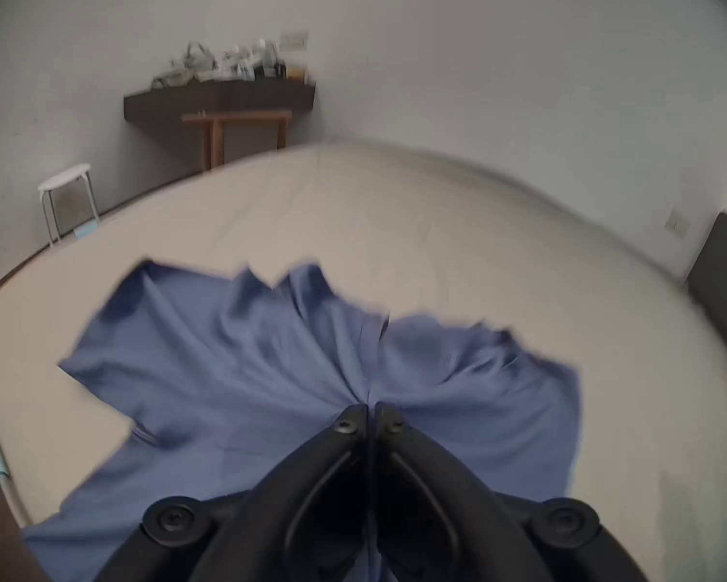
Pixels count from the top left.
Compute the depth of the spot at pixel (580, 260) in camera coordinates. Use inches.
21.7 in

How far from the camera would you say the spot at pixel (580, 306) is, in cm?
38.2 cm

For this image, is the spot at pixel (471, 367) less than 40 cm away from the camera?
yes

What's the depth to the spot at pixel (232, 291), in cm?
24.0 cm

